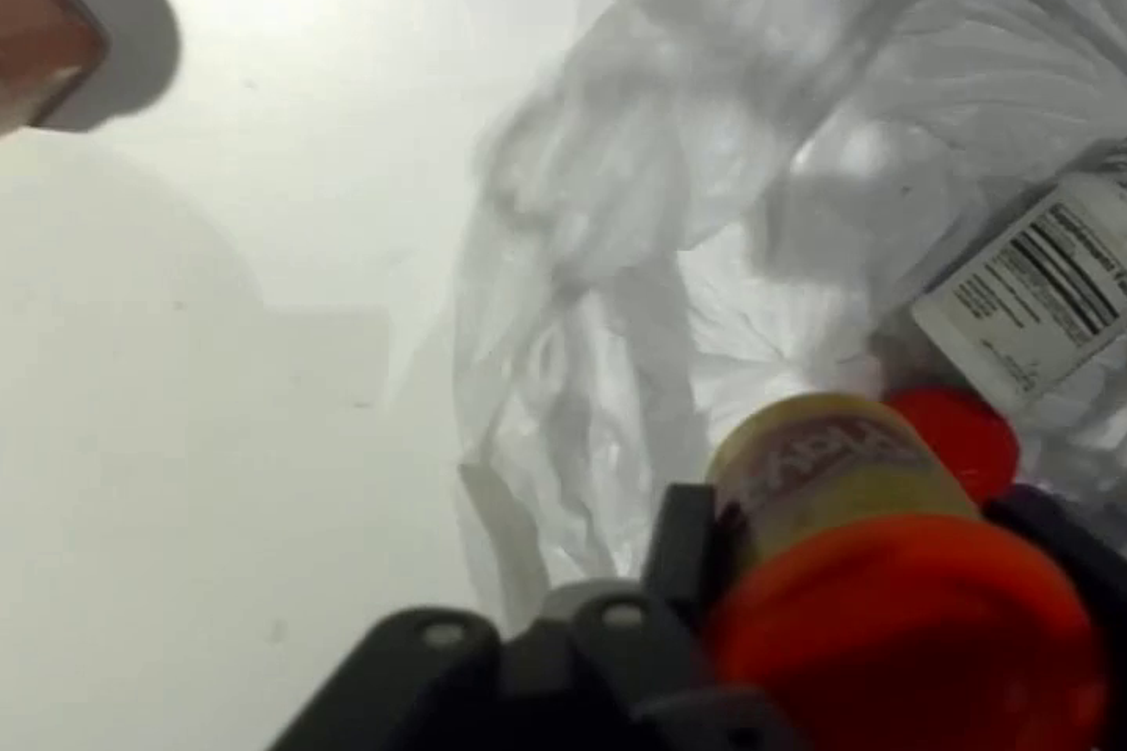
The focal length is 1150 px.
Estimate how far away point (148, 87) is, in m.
0.327
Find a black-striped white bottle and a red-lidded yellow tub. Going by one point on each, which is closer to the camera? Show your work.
Black-striped white bottle: pixel (1057, 279), depth ≈ 32.4 cm
Red-lidded yellow tub: pixel (897, 609), depth ≈ 12.8 cm
Depths: 12.8 < 32.4
Answer: red-lidded yellow tub
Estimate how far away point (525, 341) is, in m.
0.365
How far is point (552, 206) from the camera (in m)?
0.348
